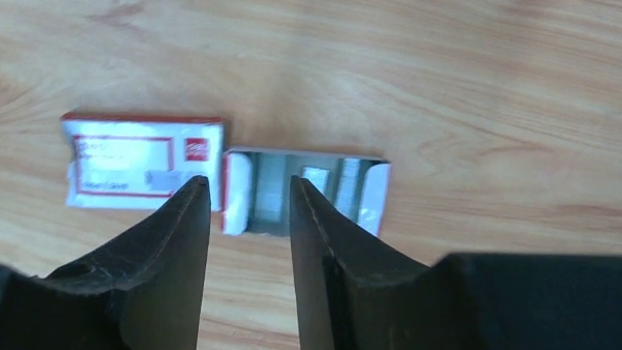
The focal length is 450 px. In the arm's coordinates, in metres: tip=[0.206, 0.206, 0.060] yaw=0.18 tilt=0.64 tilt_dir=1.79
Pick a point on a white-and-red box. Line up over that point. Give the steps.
White-and-red box: at (139, 152)
Spot straight below the gripper: (238, 159)
Error right in the picture ≈ -0.042 m
Error up in the picture ≈ 0.004 m
Picture right, in the arm's axes = (cos(yaw), sin(yaw)) = (cos(0.18), sin(0.18)) = (0.984, 0.179)
Picture up, in the arm's axes = (-sin(yaw), cos(yaw)) = (-0.179, 0.984)
Move = error right × picture right + error up × picture up = -0.042 × (0.984, 0.179) + 0.004 × (-0.179, 0.984) = (-0.042, -0.004) m
New position = tip + move = (0.206, 0.206) + (-0.042, -0.004) = (0.164, 0.202) m
Length of the move = √((-0.042)² + (-0.004)²) = 0.042 m
Lined up already (within 0.02 m)? 0.042 ≥ 0.02, so no
